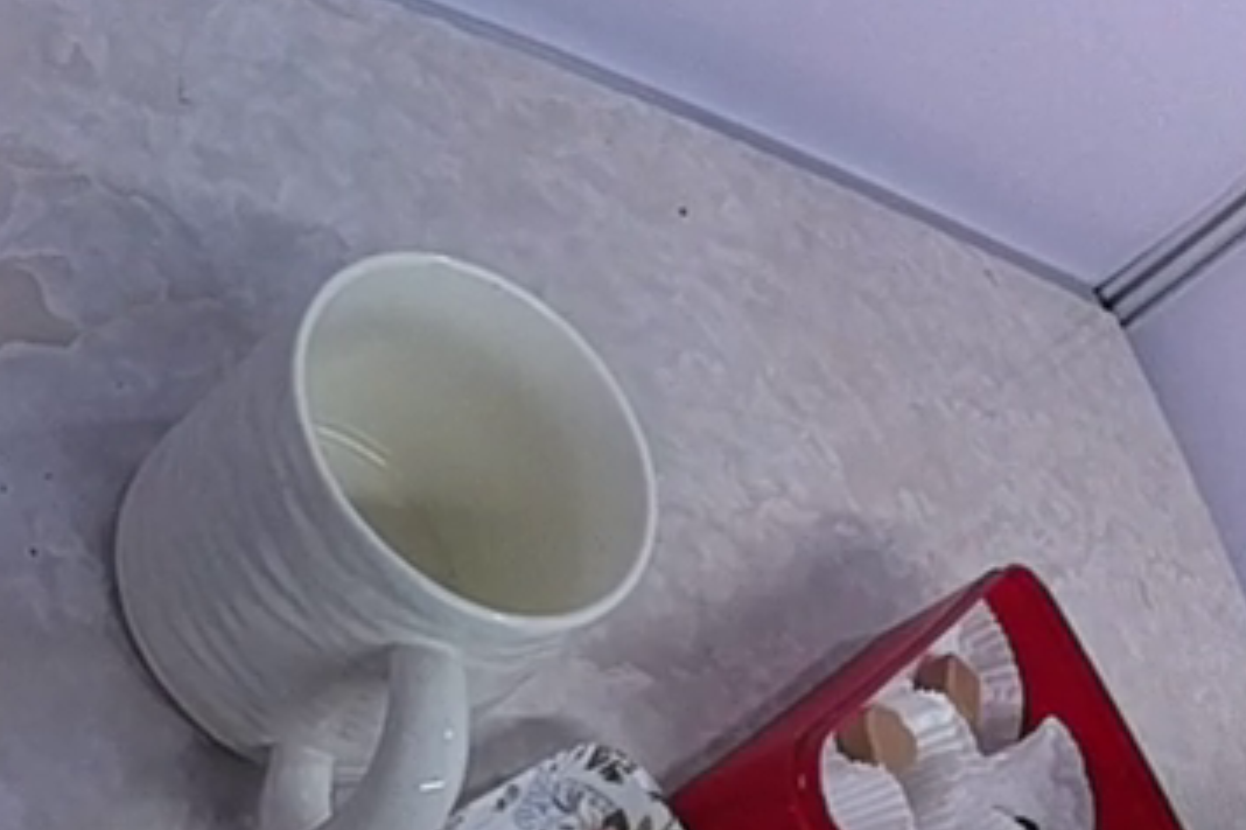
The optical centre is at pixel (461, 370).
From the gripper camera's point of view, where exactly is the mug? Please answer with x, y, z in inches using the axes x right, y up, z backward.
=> (-0.5, -1.3, -12.2)
